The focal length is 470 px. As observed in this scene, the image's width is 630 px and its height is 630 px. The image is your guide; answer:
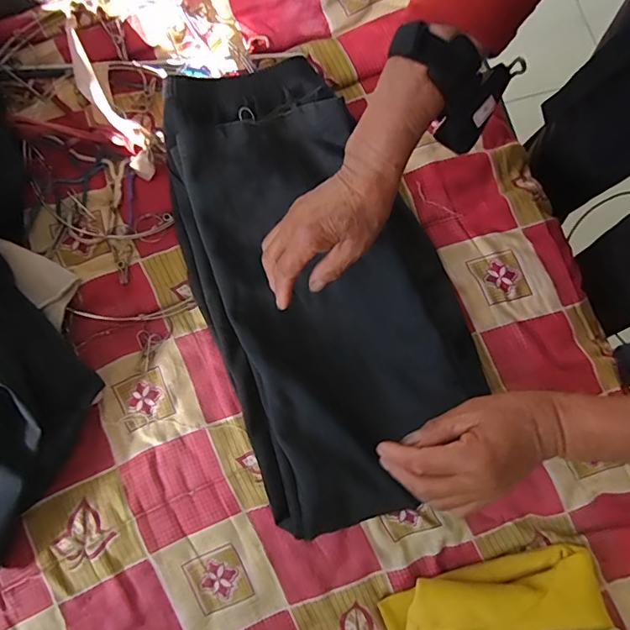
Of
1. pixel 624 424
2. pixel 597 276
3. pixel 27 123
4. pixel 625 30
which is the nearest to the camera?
pixel 624 424

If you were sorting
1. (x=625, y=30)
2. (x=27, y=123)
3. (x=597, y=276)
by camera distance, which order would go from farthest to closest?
(x=597, y=276) → (x=27, y=123) → (x=625, y=30)

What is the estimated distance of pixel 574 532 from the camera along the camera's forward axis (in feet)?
1.607

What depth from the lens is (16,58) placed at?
1.782 feet

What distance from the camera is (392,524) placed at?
486 mm

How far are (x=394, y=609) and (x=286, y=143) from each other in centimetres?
49.5

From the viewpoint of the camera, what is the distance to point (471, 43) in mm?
340

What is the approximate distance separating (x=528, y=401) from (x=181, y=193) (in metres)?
0.387

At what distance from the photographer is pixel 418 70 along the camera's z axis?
1.133ft

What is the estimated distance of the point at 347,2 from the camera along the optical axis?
56.3cm

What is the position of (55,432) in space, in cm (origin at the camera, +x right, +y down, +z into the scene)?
(-25.3, 11.4, 45.7)

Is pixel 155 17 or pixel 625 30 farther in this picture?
pixel 155 17

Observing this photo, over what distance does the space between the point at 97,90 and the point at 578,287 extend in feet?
1.875

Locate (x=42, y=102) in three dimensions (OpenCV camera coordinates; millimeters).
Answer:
(-312, -243, 536)

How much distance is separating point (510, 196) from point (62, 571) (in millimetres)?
627

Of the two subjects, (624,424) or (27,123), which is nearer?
(624,424)

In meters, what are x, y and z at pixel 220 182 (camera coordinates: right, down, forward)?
(-0.095, -0.134, 0.473)

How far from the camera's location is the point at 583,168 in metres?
0.541

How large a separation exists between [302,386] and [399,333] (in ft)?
0.370

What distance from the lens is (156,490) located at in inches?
19.47

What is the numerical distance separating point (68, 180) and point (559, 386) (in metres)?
0.591

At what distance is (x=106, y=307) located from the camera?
514 millimetres
